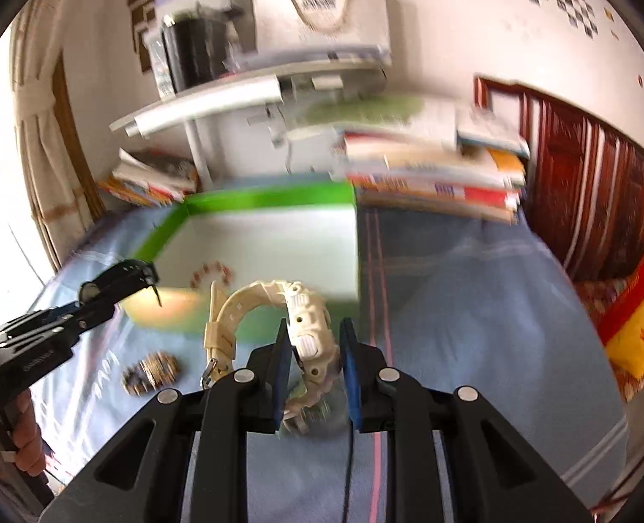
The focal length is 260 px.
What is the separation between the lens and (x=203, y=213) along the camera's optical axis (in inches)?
15.16

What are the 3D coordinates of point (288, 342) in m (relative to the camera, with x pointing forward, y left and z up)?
(0.102, 0.014, -0.033)

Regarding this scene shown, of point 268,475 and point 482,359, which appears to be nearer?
point 268,475

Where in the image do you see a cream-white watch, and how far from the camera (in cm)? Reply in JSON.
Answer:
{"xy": [308, 323], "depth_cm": 10.5}

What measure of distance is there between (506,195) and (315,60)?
344mm

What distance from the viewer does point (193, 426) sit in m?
0.062

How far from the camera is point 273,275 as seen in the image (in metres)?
0.321

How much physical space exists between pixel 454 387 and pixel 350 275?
0.569 feet

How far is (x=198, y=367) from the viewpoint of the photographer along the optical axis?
225 mm

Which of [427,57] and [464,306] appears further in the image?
[427,57]

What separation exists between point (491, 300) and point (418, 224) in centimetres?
15.8

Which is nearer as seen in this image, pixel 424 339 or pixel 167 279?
pixel 424 339

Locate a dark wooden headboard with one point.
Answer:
[582, 188]

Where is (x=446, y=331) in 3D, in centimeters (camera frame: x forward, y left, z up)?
(23.1, -12.3, -6.9)

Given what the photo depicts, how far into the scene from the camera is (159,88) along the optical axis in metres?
0.361

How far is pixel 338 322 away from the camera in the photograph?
20.7 cm

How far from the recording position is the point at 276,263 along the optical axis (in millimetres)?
339

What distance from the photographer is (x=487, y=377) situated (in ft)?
0.610

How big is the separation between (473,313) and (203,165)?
0.626 meters
